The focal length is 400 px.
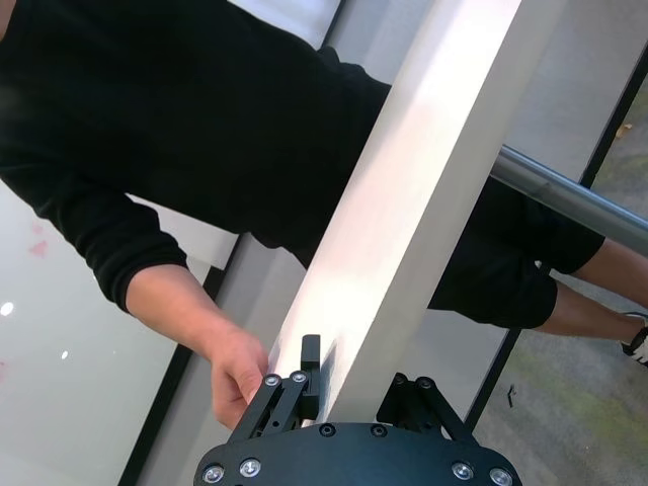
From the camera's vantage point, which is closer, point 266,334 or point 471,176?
point 471,176

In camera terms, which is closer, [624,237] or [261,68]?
[624,237]

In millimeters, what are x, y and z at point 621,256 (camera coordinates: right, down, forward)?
(592, 19, 772)

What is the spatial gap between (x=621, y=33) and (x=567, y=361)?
42.81 inches

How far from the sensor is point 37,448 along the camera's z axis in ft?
4.202

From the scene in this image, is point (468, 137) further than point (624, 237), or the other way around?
point (624, 237)

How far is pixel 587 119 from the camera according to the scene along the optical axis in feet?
4.417

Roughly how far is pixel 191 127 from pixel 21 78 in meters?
0.212

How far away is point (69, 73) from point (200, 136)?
17.6cm

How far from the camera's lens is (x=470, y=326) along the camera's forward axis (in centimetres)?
140.8

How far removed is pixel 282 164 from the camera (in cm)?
58.5

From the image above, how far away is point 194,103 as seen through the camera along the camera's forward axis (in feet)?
1.744

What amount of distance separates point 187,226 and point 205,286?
201 mm

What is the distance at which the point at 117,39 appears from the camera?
49.7 cm

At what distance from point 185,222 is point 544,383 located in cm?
120.7

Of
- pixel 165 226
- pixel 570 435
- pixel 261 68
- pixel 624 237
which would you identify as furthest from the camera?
pixel 165 226

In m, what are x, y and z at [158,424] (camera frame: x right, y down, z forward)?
(-0.542, 0.597, 1.327)

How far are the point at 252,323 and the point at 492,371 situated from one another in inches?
34.04

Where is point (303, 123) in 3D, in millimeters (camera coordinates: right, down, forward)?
(-23, -179, 573)

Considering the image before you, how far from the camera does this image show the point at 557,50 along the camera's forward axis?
1295 mm

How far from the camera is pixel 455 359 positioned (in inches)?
55.55

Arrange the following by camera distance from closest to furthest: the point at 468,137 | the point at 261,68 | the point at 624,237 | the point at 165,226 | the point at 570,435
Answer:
the point at 468,137 → the point at 624,237 → the point at 261,68 → the point at 570,435 → the point at 165,226

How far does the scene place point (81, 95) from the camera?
50.9 centimetres
